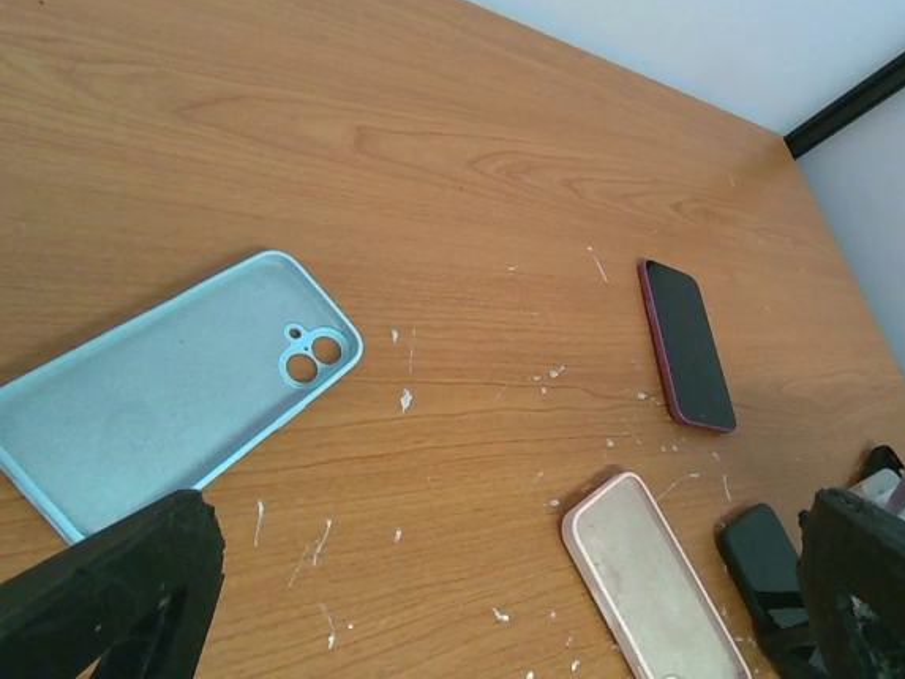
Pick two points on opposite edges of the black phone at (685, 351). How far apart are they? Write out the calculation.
Physical size ≈ 14.3 cm
Edge pixels: (661, 264), (706, 427)
Apparent size = √((706 - 661)² + (427 - 264)²) = 169 px
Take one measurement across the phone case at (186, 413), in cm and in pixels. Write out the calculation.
Physical size ≈ 7.8 cm
Edge pixels: (136, 318), (218, 473)
Apparent size = √((218 - 136)² + (473 - 318)²) = 175 px
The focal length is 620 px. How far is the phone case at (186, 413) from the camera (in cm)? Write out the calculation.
Depth = focal length × physical size / apparent size = 620 × 7.8 / 175 = 27.6 cm
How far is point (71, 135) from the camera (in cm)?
29.8
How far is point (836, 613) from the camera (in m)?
0.083
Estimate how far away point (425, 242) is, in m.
0.400
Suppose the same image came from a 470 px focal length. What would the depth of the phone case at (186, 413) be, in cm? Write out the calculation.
Depth = focal length × physical size / apparent size = 470 × 7.8 / 175 = 20.9 cm
